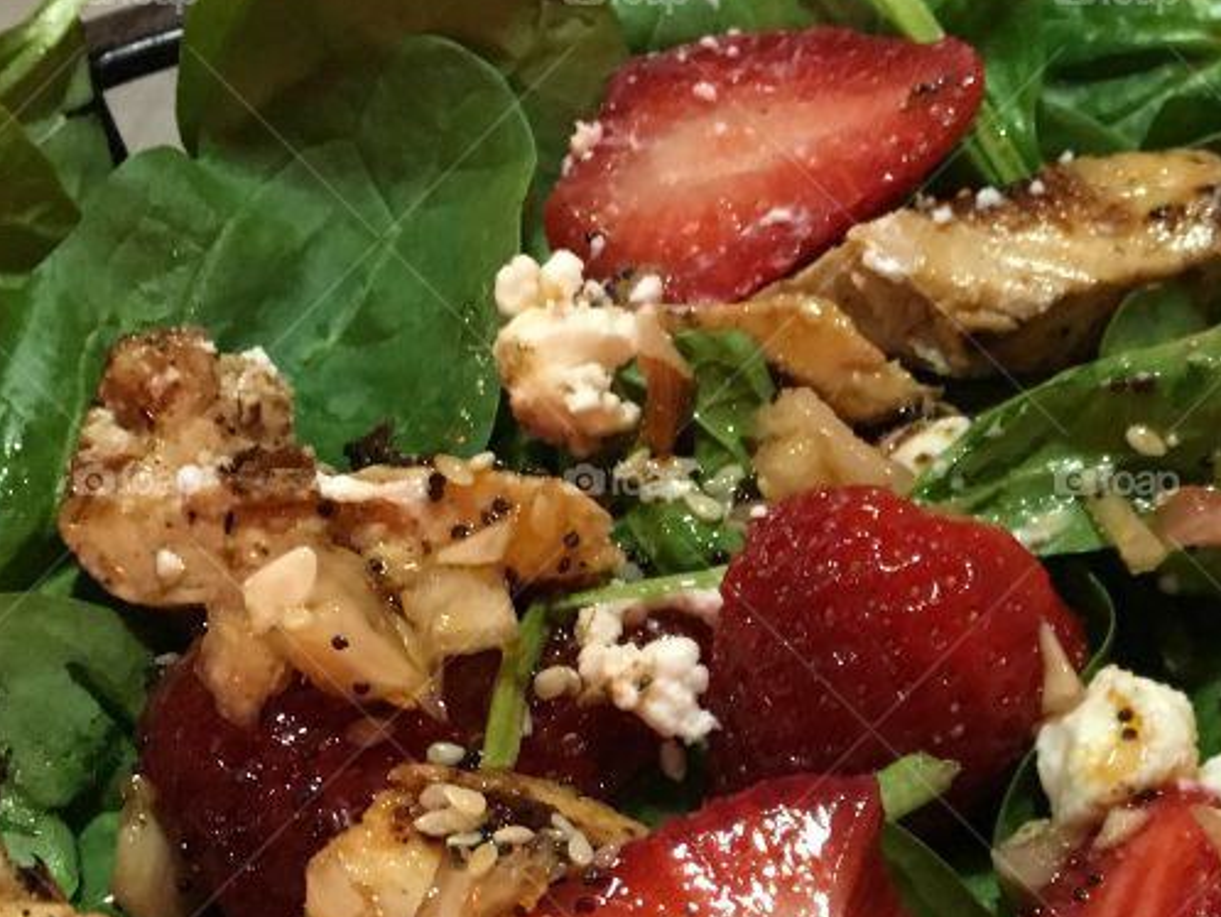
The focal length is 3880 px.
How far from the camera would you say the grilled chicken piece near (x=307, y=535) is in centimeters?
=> It's 29.9 cm away.
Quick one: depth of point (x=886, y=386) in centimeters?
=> 31.5 cm.
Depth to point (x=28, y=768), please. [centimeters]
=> Roughly 30.0 cm from the viewpoint.
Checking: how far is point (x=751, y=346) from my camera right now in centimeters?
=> 31.4 cm from the camera.
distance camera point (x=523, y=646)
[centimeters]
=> 29.9 cm, roughly.
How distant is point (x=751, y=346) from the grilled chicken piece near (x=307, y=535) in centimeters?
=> That's roughly 4.0 cm.
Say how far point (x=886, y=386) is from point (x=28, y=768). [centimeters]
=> Just about 7.4 cm.
